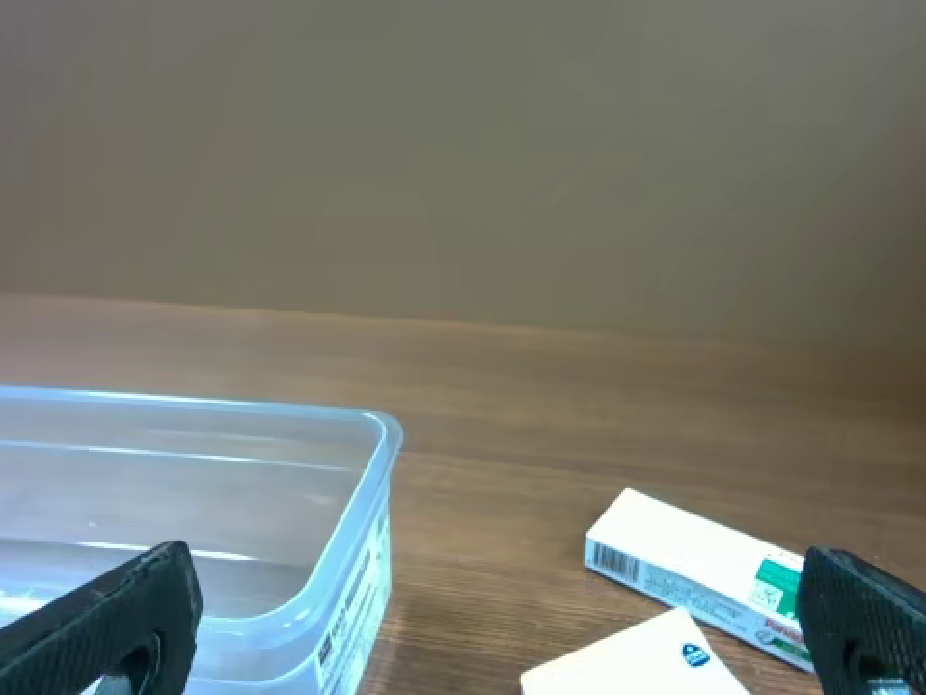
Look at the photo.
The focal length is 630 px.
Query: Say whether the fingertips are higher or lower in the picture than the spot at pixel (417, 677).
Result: Higher.
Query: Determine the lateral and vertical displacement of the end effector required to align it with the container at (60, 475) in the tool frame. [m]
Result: Left 0.243 m, down 0.129 m.
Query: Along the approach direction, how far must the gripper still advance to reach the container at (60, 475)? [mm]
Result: 197 mm.
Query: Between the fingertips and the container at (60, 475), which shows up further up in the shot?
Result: The container at (60, 475).
